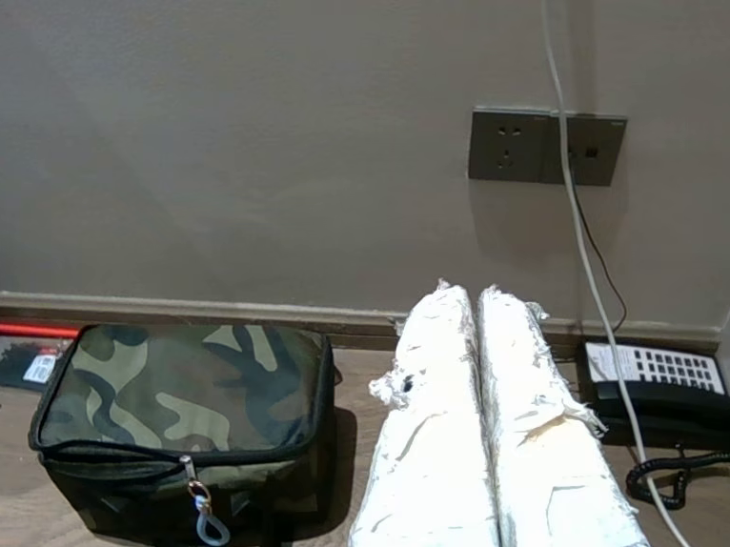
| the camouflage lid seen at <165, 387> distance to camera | 72 centimeters |
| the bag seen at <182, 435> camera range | 68 centimeters |
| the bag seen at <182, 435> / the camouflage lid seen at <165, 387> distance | 7 centimeters |
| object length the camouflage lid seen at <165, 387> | 31 centimeters |
